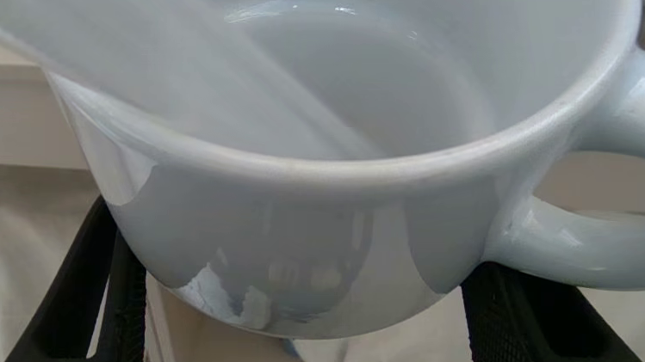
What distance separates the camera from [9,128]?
0.442 meters

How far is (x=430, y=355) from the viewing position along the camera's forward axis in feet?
2.335

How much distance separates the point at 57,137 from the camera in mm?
447

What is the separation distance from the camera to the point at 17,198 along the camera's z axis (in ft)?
2.247

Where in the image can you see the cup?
(354, 148)

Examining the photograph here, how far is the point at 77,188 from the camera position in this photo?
71.3cm

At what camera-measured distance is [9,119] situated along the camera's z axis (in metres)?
0.437
